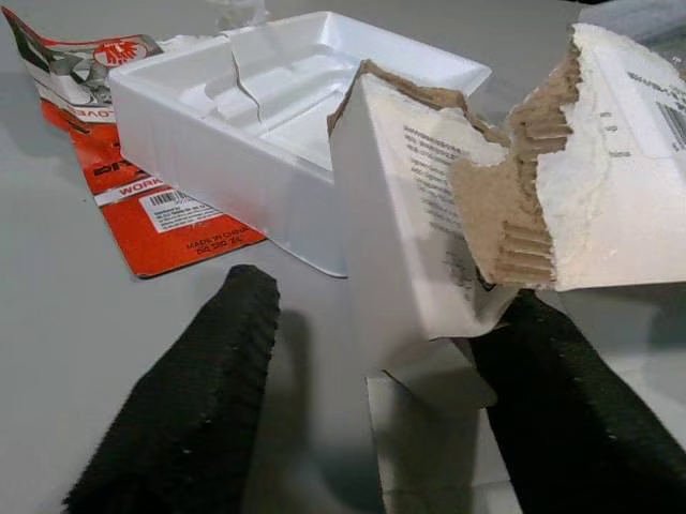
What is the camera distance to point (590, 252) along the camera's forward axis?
0.208 feet

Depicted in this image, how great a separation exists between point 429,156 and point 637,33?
0.543ft

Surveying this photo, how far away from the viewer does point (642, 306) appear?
0.426 ft

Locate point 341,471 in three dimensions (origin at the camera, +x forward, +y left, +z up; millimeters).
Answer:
(92, 1, -47)

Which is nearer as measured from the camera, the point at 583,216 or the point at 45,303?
the point at 583,216

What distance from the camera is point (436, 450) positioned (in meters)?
0.08

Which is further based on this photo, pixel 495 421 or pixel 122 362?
pixel 122 362

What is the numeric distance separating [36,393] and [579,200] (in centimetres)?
11.5

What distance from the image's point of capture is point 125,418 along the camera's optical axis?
0.06m

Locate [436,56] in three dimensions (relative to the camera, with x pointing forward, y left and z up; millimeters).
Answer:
(218, -47, 99)

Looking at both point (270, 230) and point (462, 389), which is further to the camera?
point (270, 230)

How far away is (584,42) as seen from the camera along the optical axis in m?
0.09

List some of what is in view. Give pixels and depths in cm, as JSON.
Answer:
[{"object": "red wrapper", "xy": [161, 203], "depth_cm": 14.5}, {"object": "open white foam tray", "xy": [280, 96], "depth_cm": 19.5}, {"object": "torn white cardboard box", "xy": [429, 236], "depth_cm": 7.8}]

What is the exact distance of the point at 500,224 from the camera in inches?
2.68

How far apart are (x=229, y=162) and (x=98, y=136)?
0.07 metres

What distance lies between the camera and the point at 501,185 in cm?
7.1

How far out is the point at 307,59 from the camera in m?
0.21

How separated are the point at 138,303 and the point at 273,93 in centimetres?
11.5
